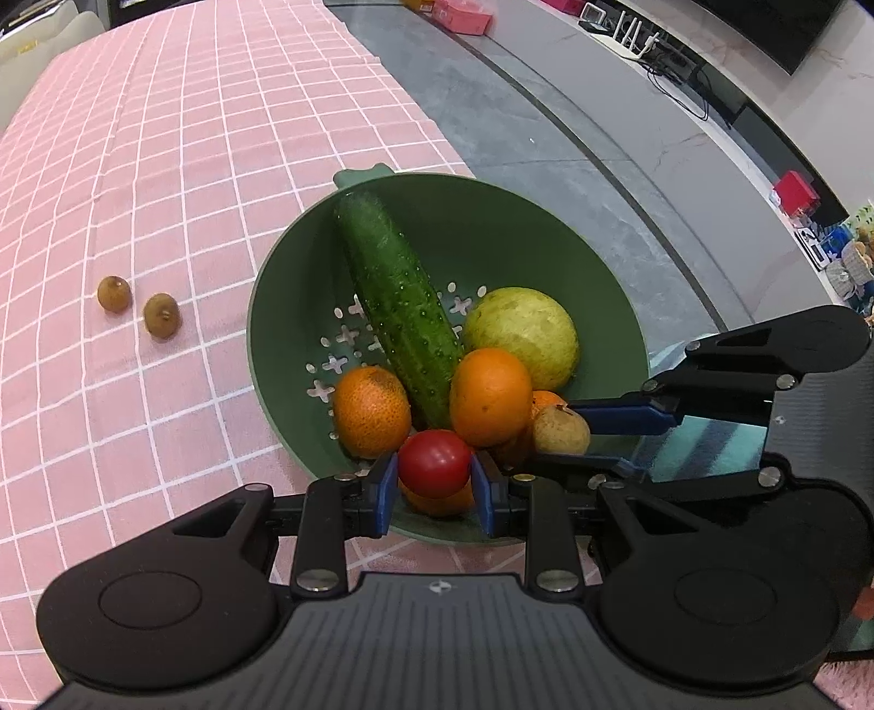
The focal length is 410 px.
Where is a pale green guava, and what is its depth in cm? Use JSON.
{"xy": [525, 333], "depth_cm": 21.3}
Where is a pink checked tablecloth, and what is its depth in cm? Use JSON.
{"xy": [164, 164], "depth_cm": 28.1}
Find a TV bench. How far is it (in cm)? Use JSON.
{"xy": [683, 82], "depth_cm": 108.2}
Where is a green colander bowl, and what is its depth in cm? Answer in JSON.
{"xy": [612, 284], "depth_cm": 21.8}
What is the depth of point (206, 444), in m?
0.204
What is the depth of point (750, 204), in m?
0.918
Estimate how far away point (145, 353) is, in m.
0.214
